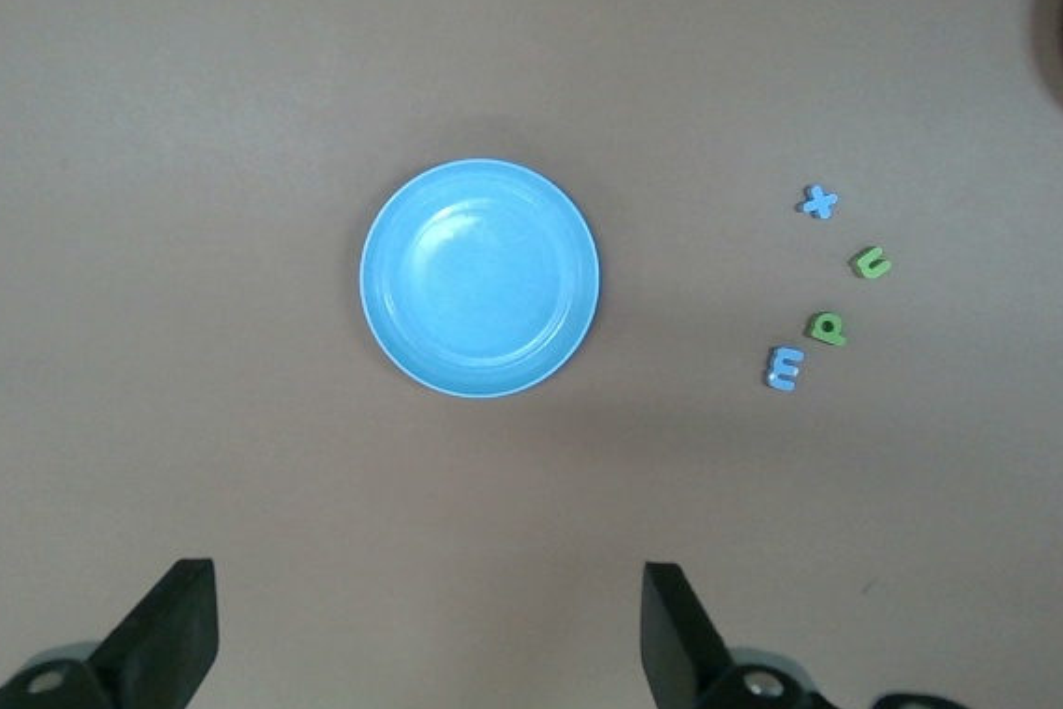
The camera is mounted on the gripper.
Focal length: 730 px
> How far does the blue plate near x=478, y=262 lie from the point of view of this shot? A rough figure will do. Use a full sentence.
Measured from the camera, the blue plate near x=478, y=262 is 62 centimetres away.
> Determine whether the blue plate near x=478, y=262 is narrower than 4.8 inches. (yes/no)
No
